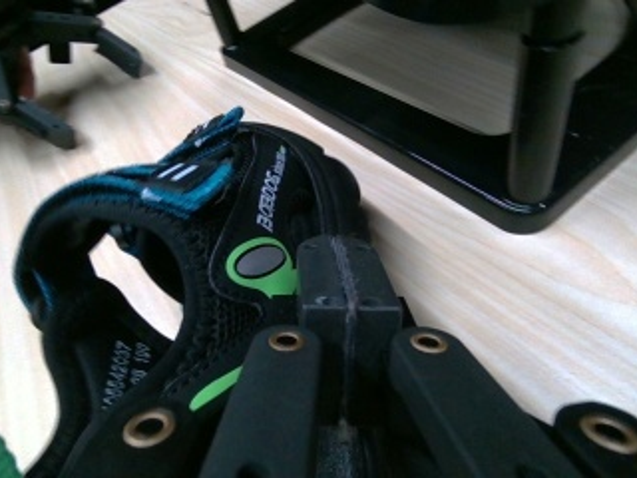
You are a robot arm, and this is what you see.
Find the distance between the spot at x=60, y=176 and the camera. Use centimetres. 29.2
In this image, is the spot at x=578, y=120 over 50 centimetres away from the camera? No.
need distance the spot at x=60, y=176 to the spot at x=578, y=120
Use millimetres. 309
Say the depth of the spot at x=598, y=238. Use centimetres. 17.0
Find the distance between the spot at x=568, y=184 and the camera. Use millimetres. 174
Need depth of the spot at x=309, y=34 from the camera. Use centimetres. 32.2
